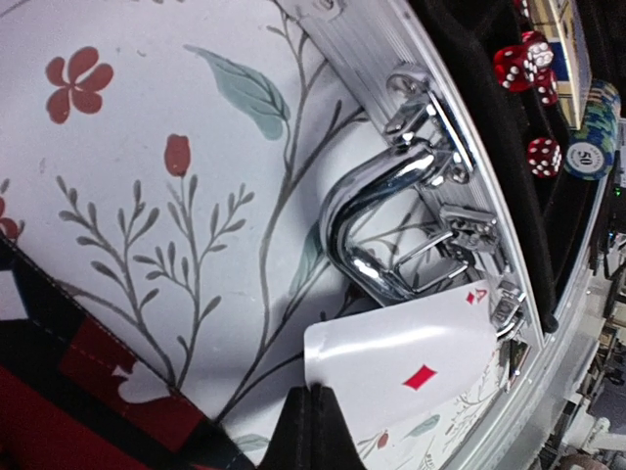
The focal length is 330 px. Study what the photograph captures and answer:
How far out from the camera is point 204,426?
0.083 m

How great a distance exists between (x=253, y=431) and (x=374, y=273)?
65 millimetres

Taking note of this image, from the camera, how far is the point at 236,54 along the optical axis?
7.2 cm

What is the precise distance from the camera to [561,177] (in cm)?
16.8

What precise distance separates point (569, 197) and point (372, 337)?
0.168m

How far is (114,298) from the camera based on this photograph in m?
0.067

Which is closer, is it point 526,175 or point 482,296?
point 526,175

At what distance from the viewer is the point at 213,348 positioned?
0.082 meters

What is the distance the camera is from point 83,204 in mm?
60

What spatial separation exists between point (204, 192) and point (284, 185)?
2.1 cm

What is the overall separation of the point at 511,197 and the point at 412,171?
36 millimetres

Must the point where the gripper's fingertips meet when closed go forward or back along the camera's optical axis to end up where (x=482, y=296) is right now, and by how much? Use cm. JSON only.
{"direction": "forward", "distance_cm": 2.2}

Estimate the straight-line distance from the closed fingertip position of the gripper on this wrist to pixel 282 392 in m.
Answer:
0.010

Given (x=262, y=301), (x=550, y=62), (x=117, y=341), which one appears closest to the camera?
(x=117, y=341)

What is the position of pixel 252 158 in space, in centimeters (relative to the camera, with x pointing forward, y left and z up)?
(7.9, 1.4, 1.8)

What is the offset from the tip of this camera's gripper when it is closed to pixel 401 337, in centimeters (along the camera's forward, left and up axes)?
(0.4, -2.8, 1.9)

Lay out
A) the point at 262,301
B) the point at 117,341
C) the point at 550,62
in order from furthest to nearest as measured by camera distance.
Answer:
the point at 550,62 > the point at 262,301 > the point at 117,341

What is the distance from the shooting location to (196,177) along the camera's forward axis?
0.073 meters

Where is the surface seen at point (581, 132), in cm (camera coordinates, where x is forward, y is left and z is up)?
(14.8, -16.2, 5.9)

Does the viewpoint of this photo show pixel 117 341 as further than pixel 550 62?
No

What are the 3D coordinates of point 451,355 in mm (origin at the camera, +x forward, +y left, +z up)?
(111, -52, -46)

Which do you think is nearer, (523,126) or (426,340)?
(426,340)

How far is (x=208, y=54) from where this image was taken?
0.068m

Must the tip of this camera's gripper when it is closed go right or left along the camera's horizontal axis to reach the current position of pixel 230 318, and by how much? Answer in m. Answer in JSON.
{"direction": "left", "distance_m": 0.021}

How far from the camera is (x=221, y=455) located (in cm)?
8.7

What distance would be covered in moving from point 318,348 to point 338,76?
0.077 metres
